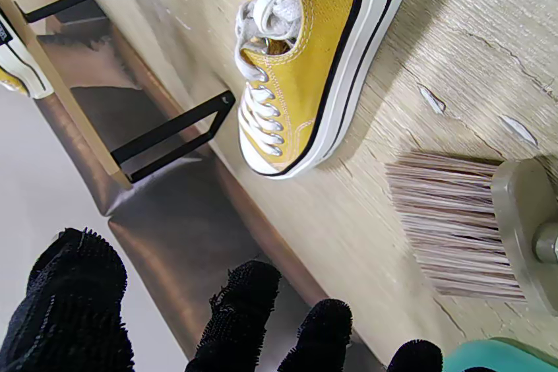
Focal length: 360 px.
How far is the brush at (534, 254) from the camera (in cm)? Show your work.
Actual span: about 5.4 cm
Edge pixels: (525, 301), (549, 180)
Apparent span = sqrt((549 - 525)^2 + (301 - 180)^2) = 123 px
Depth = focal length * actual span / apparent span = 360 * 5.4 / 123 = 15.8 cm
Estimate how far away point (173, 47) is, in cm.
51.3
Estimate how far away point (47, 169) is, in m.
0.596
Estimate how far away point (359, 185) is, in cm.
27.8
